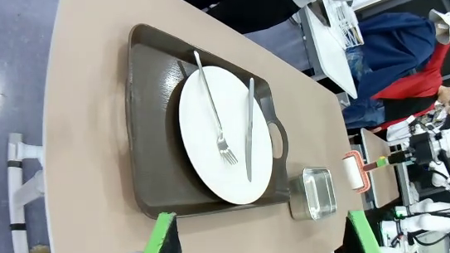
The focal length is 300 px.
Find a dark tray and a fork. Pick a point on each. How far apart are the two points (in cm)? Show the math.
Dark tray: at (167, 184), depth ≈ 41.0 cm
Fork: at (226, 153), depth ≈ 52.1 cm
Gap across the image ≈ 8.2 cm
Depth gap = 52.1 − 41.0 = 11.1 cm
Straight-line distance = √(gap across the image² + depth gap²) = √(8.2² + 11.1²) = 13.8 cm
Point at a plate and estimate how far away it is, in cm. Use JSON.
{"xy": [224, 178], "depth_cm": 50.1}
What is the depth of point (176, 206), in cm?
41.1
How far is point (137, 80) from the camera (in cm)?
41.3
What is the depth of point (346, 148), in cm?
122.5
